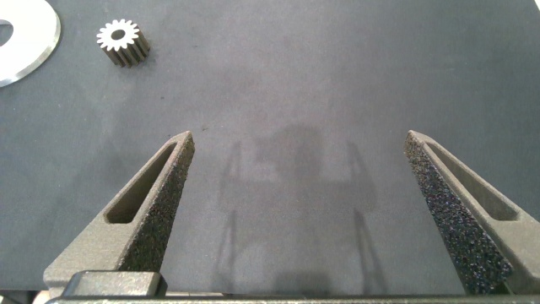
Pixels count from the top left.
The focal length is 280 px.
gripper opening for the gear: 4 centimeters
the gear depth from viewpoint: 27 centimeters
